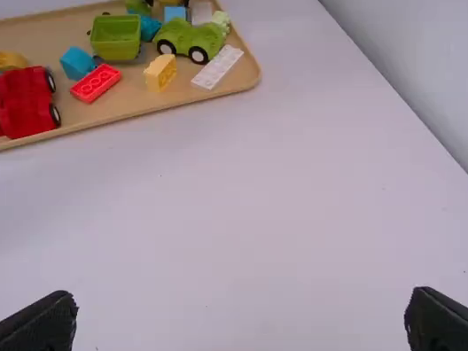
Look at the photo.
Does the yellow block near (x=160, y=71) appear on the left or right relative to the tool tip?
My answer: left.
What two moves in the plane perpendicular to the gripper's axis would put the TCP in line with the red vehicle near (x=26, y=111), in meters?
Move the gripper 0.253m to the left and 0.029m down.
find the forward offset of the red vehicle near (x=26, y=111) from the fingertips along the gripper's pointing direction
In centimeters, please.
32.6cm ahead.
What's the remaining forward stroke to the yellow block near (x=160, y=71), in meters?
Still 0.395m.
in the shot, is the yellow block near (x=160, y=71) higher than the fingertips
Yes.
